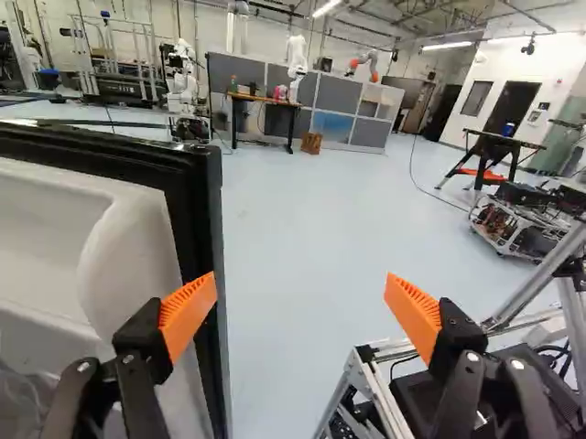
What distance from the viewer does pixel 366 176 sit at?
3.144 m

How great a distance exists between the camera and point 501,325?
382 mm

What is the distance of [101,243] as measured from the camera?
14.0 cm

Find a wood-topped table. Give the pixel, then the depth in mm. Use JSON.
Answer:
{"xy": [261, 99], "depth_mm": 3177}

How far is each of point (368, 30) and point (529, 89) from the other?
4.462 meters

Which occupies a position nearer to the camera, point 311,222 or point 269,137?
point 311,222

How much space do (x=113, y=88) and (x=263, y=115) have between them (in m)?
3.806

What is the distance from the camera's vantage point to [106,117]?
3.789 m

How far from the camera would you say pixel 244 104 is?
11.682 ft

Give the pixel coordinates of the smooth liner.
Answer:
[46, 220]

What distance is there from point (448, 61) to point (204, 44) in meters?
7.278

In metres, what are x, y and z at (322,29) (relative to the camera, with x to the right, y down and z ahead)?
(0.587, -5.745, 6.238)

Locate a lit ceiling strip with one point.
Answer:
[330,6]

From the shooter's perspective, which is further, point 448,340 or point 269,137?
point 269,137

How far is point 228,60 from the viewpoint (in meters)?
3.034

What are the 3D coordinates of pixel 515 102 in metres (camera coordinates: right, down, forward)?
(5.296, -3.126, 5.285)

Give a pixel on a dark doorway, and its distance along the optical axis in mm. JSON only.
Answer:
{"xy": [514, 104], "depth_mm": 5305}

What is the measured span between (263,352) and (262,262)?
1.780ft

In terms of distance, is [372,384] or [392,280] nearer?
[392,280]

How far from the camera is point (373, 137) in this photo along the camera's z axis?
443.4cm

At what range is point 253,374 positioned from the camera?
0.767 meters
